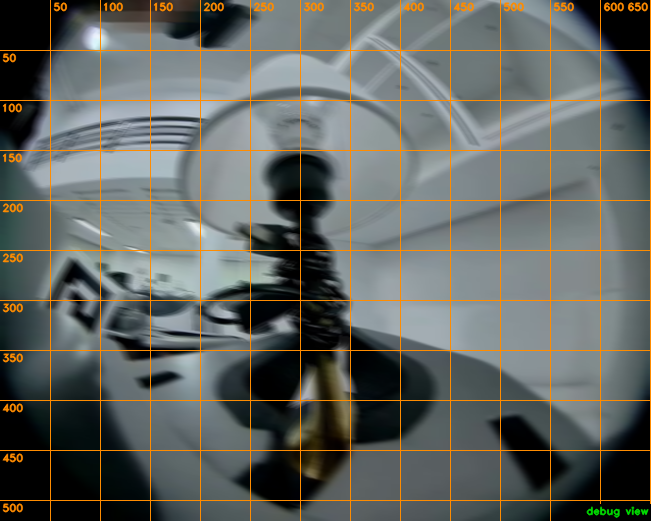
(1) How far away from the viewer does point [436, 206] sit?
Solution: 254 mm
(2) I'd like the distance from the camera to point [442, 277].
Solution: 361 mm
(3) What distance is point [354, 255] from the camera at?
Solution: 507 mm
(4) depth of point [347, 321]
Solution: 452 mm
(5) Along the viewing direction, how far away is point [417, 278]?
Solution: 425 mm
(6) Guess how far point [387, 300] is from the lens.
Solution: 512 mm
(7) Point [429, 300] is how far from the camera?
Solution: 387 mm
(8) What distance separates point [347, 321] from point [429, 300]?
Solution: 249 mm
